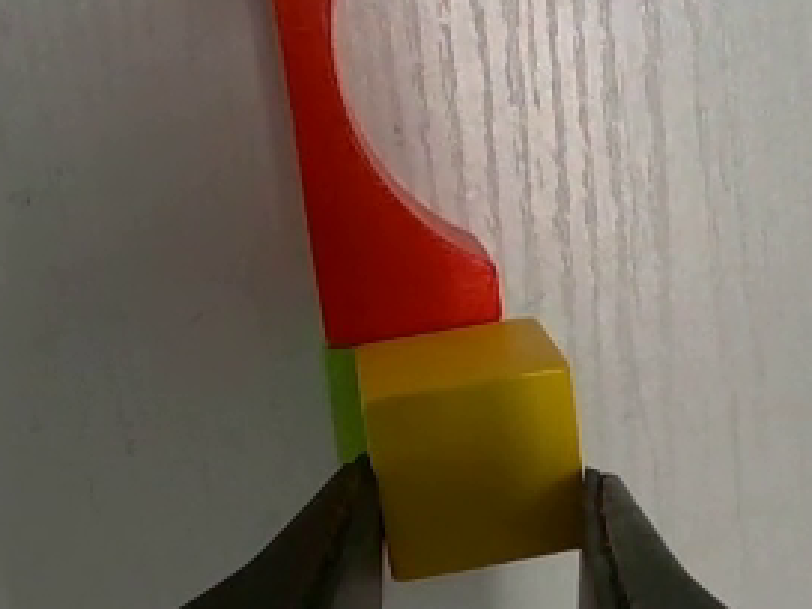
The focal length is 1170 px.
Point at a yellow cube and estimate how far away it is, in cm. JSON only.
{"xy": [470, 425], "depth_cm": 14.0}
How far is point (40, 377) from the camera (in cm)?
17.9
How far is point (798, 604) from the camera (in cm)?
21.1
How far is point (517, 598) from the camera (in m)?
0.202
